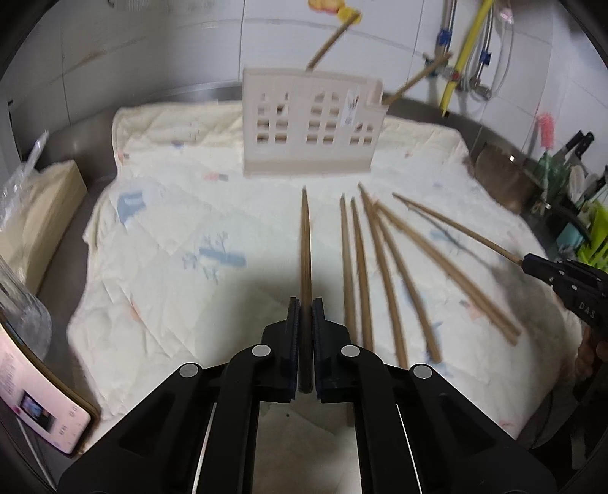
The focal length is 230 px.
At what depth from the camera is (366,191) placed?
0.981 ft

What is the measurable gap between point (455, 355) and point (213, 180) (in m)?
0.33

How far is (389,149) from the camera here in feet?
1.34

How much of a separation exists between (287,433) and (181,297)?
12.9 cm

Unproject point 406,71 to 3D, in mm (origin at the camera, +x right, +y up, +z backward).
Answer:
(202, 353, -345)

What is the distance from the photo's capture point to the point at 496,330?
167 mm

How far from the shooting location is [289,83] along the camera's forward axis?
0.21m

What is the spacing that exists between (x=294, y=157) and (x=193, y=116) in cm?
16.6

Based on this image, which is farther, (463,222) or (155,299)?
(463,222)

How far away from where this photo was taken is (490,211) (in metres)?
0.33

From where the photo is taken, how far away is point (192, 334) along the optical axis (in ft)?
0.48

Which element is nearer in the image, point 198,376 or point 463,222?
point 198,376

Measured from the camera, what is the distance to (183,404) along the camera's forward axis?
0.160 feet

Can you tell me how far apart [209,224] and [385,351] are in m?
0.20

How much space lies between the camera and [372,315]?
177mm

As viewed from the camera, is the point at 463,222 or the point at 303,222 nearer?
the point at 303,222

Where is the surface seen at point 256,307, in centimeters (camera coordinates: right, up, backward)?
(-3.8, -4.8, -17.1)

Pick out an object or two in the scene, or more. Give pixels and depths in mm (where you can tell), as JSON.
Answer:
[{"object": "phone", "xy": [38, 402]}, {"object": "long wooden chopstick", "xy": [304, 235], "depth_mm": 229}, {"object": "beige utensil holder", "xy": [311, 125], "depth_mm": 258}, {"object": "quilt", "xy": [171, 228], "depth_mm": 213}]
